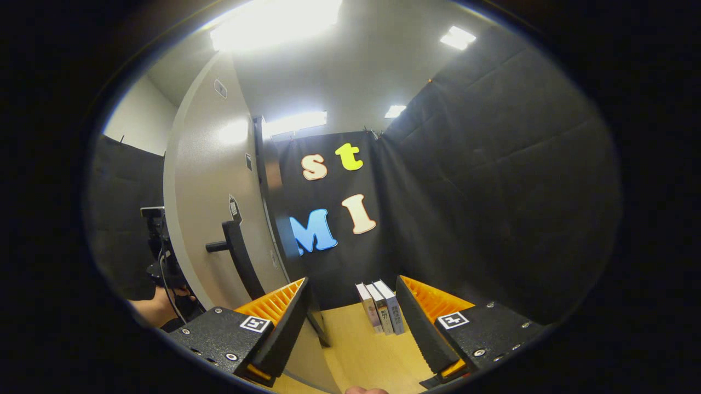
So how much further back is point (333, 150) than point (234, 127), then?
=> 1.173 metres
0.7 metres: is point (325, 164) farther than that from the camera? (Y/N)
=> Y
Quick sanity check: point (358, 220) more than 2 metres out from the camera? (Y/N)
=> N
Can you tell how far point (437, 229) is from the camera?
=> 0.897 metres
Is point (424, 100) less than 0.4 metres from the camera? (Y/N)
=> N
